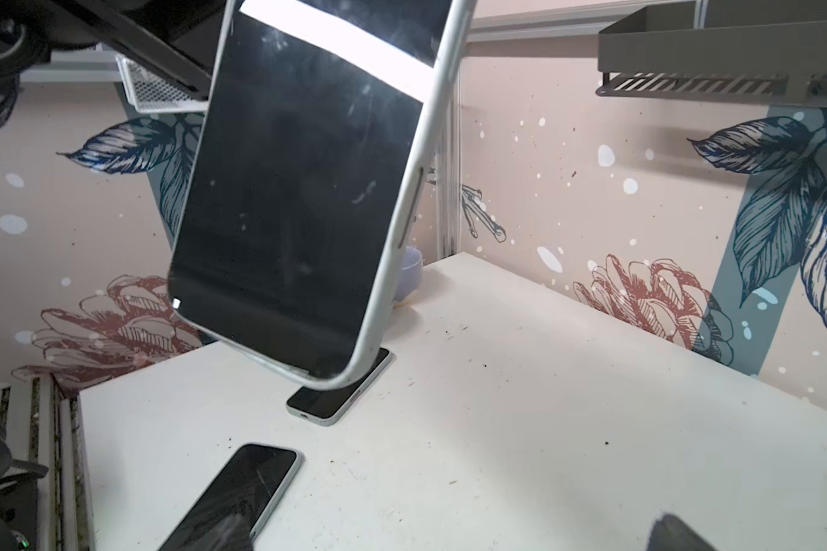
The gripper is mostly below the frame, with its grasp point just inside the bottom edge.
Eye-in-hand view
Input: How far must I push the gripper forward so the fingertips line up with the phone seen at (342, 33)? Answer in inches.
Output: 2.7
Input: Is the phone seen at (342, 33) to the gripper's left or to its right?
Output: left
